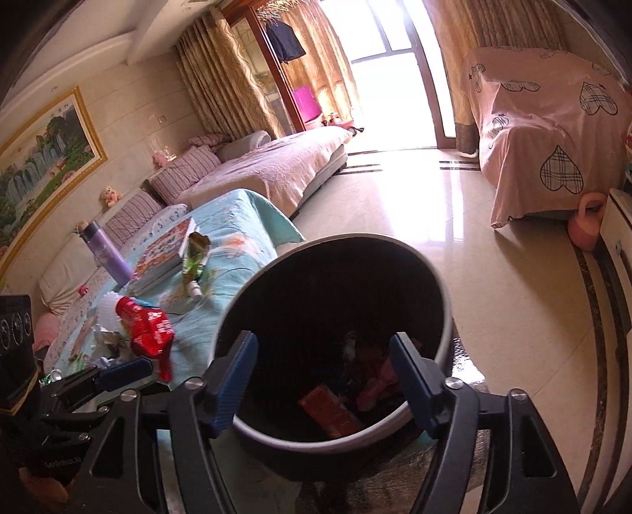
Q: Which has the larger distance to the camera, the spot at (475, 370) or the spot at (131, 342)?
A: spot at (475, 370)
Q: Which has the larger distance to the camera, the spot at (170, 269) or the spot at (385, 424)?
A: spot at (170, 269)
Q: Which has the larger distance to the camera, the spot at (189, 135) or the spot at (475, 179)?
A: spot at (189, 135)
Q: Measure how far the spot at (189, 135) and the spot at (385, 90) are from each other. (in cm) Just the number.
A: 225.4
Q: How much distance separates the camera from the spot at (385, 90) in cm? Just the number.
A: 215.9
